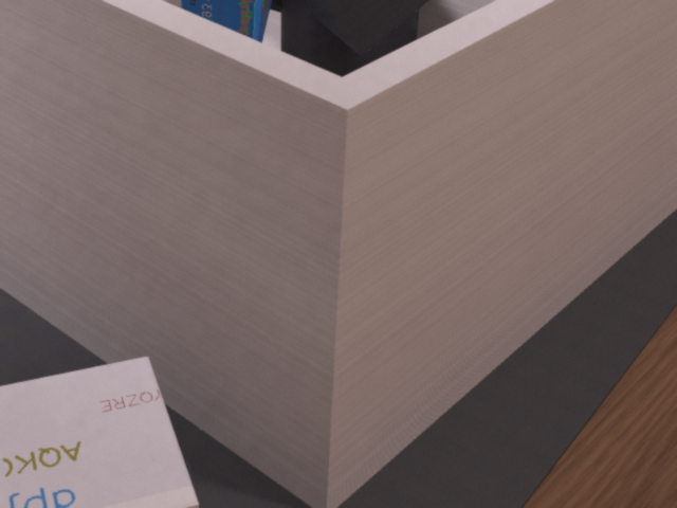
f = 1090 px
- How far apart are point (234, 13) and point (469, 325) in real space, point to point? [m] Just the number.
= 0.187
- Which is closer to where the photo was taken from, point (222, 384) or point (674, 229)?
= point (222, 384)
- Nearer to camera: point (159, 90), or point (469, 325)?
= point (159, 90)
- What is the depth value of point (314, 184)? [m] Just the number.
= 0.325
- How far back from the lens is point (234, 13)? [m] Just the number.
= 0.504
